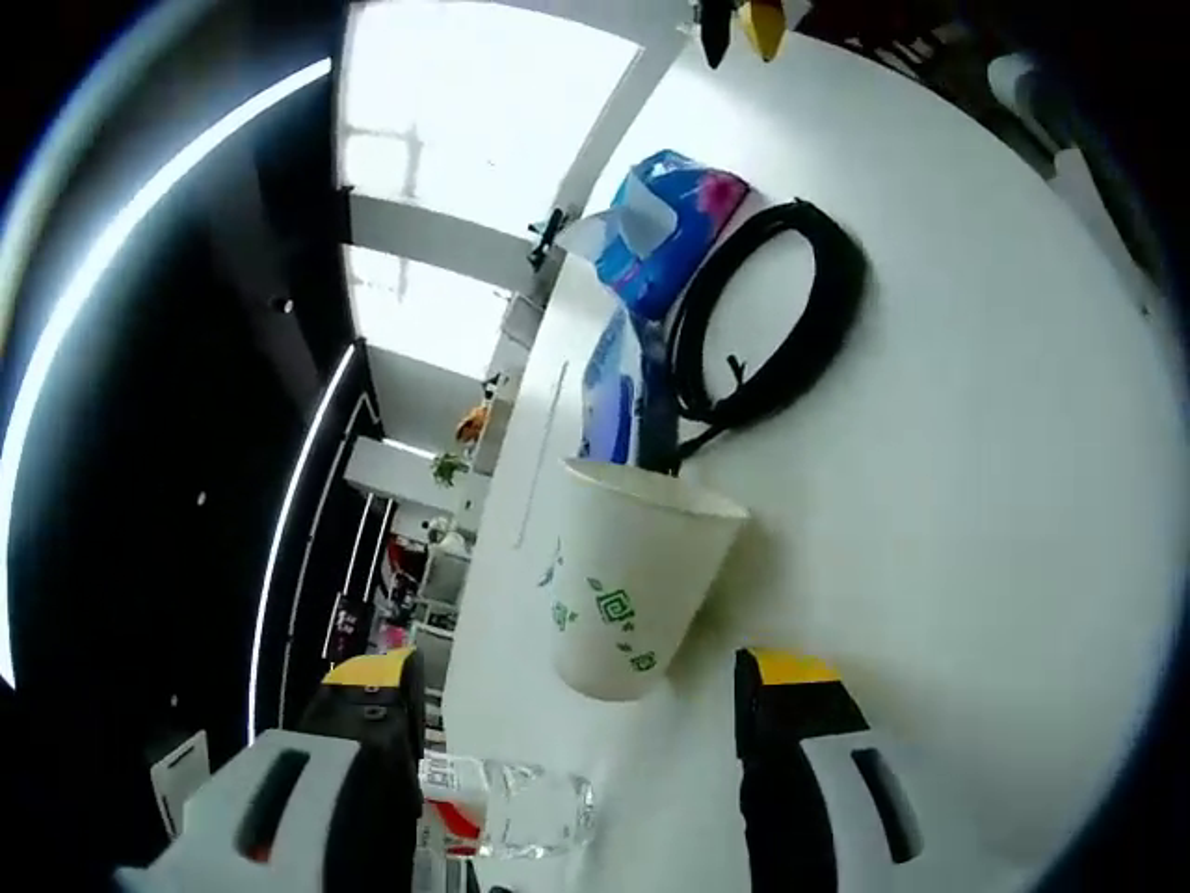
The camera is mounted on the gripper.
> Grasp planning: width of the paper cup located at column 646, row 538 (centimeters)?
5.7 cm
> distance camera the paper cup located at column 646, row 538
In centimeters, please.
12.3 cm
